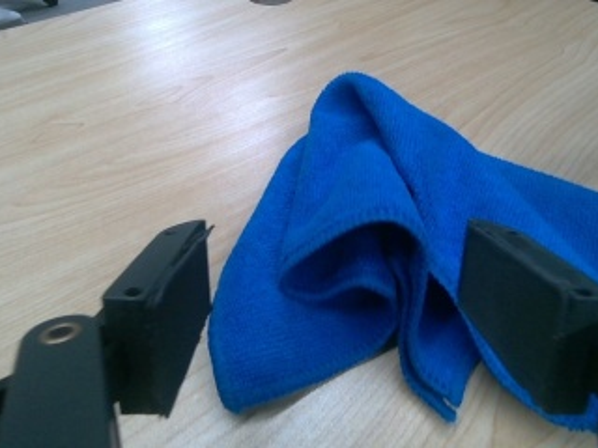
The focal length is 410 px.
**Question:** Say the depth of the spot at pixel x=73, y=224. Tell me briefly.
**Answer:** From where the picture was taken, the spot at pixel x=73, y=224 is about 20.5cm away.

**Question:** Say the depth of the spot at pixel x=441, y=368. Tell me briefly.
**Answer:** From where the picture was taken, the spot at pixel x=441, y=368 is about 15.1cm away.

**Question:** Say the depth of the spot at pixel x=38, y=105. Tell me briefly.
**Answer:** From where the picture was taken, the spot at pixel x=38, y=105 is about 27.7cm away.

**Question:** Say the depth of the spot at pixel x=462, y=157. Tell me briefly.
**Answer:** From where the picture was taken, the spot at pixel x=462, y=157 is about 20.0cm away.

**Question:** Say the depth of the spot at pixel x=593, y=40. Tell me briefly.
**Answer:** From where the picture was taken, the spot at pixel x=593, y=40 is about 35.8cm away.

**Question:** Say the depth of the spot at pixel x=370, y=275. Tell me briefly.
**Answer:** From where the picture was taken, the spot at pixel x=370, y=275 is about 15.4cm away.

